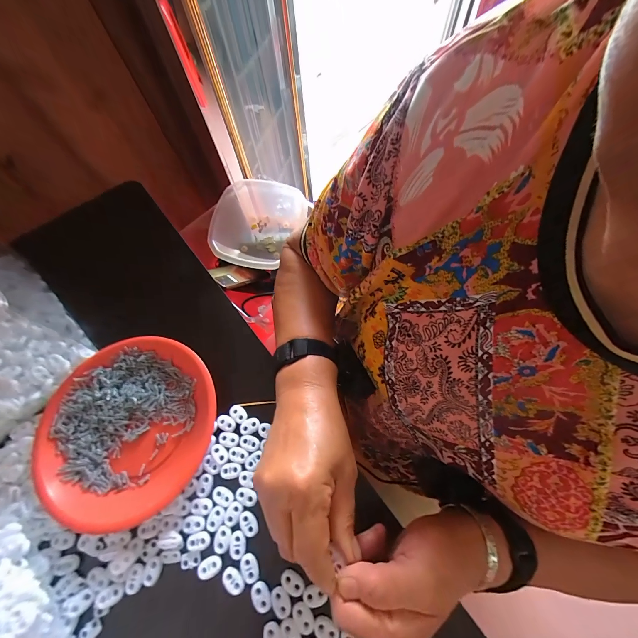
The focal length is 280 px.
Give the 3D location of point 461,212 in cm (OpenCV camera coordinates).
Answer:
(9.1, -6.8, 17.6)

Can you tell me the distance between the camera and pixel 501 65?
0.14m

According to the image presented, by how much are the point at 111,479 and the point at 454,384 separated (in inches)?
14.17

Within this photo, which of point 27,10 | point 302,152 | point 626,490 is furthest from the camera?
point 302,152

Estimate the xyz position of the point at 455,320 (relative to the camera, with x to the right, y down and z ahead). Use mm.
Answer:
(96, 1, 195)

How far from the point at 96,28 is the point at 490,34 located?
1.997 ft

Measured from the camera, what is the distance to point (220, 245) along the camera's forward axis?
0.64 meters

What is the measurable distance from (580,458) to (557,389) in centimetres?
5.0

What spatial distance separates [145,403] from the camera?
1.068 ft

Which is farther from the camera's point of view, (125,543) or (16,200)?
(16,200)

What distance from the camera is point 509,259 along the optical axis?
0.528ft

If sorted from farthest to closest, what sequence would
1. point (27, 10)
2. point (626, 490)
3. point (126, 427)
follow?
point (27, 10)
point (126, 427)
point (626, 490)

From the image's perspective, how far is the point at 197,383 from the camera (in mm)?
332

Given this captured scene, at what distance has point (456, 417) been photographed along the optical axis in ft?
0.72

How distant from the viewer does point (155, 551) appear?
27.5 centimetres

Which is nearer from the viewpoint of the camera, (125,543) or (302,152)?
(125,543)

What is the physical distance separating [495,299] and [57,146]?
0.67 m

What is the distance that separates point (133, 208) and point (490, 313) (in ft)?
1.48

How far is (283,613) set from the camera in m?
0.25

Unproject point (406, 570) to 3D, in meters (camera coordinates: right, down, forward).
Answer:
(0.057, 0.163, 0.179)

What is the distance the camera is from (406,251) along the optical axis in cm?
20.1

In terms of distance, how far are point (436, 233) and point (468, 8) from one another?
1663 mm

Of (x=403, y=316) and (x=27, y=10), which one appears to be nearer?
(x=403, y=316)
